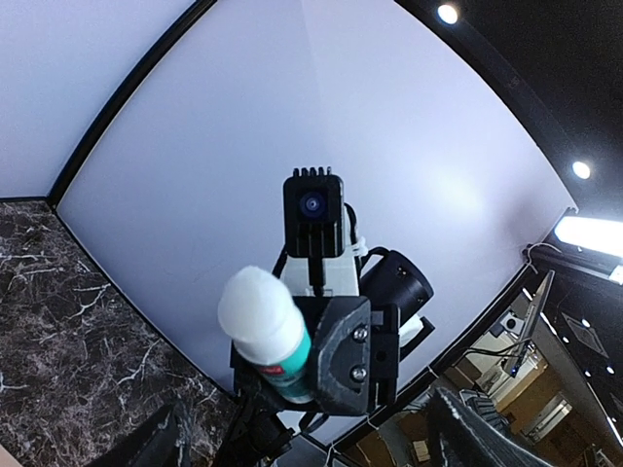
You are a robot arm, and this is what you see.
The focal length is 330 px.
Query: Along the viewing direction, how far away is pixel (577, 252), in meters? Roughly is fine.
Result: Approximately 0.47 m
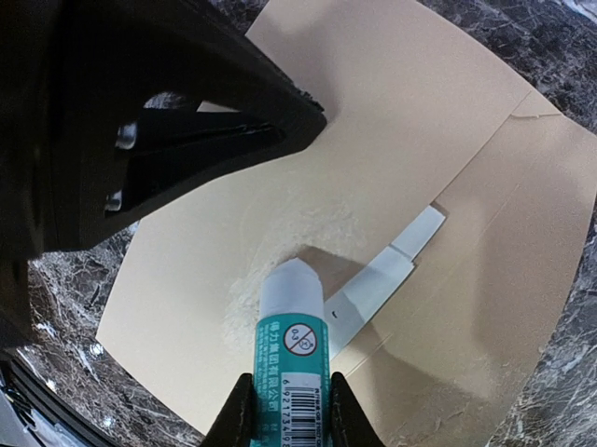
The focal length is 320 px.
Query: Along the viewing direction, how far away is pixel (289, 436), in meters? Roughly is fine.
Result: Approximately 0.06 m
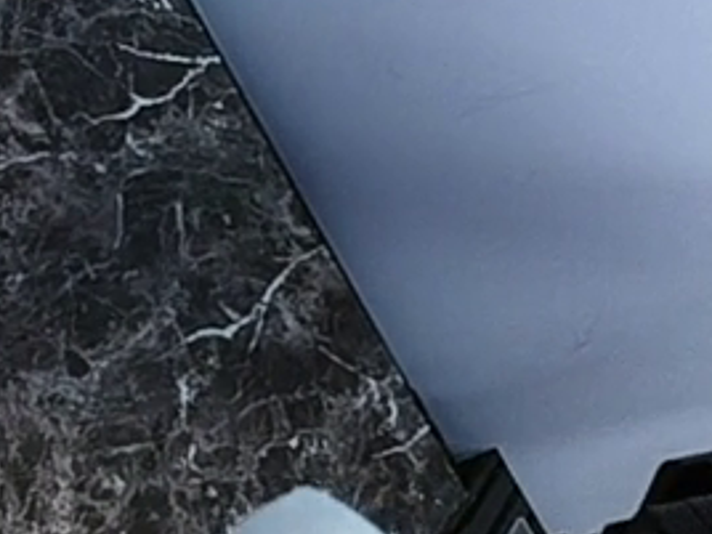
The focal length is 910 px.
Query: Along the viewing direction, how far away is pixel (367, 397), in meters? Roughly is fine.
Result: Approximately 0.68 m
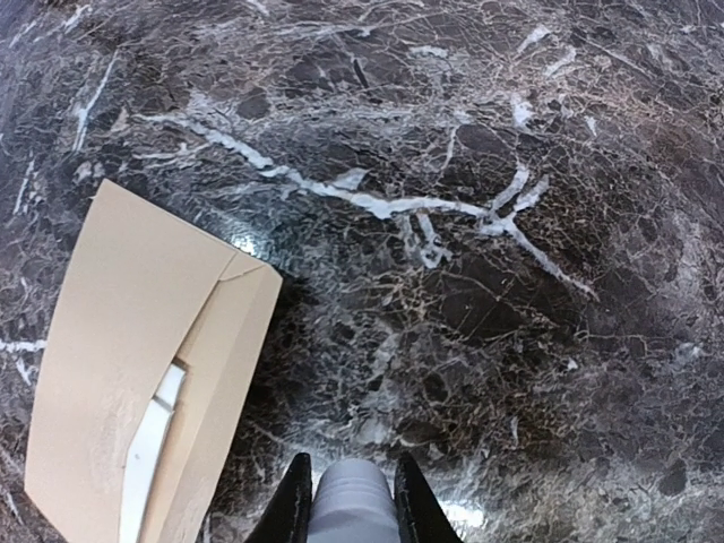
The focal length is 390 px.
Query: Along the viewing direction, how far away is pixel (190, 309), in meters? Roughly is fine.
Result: Approximately 0.15 m
